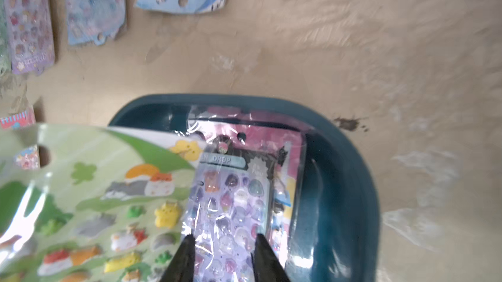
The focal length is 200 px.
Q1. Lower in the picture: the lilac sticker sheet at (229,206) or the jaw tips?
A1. the jaw tips

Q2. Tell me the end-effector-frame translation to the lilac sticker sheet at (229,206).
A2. right: 3 millimetres, down: 36 millimetres, forward: 64 millimetres

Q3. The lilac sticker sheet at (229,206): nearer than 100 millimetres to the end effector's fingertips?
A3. yes

